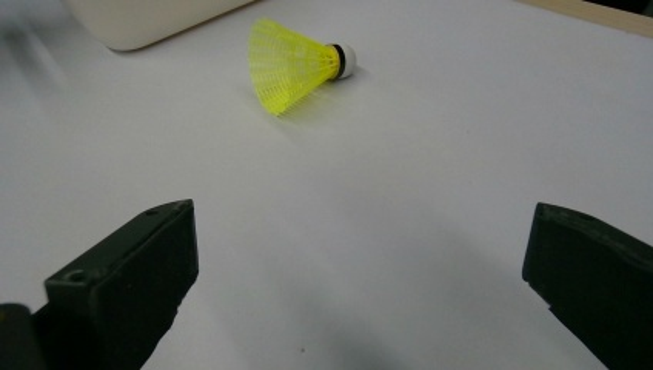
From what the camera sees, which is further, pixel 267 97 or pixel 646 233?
pixel 267 97

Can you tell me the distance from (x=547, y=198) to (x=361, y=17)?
0.26m

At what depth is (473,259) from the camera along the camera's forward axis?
0.17m

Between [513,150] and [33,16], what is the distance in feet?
1.76

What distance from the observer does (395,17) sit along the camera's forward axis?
0.34m

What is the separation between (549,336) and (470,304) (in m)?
0.03

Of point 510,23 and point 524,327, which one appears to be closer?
point 524,327

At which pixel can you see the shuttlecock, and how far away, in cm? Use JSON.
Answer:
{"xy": [298, 57], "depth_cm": 23.7}

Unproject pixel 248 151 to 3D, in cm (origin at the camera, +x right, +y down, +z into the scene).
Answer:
(-5.3, -2.3, 23.1)

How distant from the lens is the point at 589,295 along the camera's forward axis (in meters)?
0.07

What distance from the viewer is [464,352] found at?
14.2 cm

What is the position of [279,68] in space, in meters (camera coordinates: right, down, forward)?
(-0.034, -0.084, 0.242)

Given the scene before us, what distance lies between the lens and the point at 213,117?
0.26 meters

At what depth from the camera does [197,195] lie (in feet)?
0.69

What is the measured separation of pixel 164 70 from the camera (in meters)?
0.31

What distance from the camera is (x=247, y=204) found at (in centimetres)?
20.2

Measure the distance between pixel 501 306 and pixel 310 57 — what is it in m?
0.20

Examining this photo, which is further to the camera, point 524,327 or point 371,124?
point 371,124
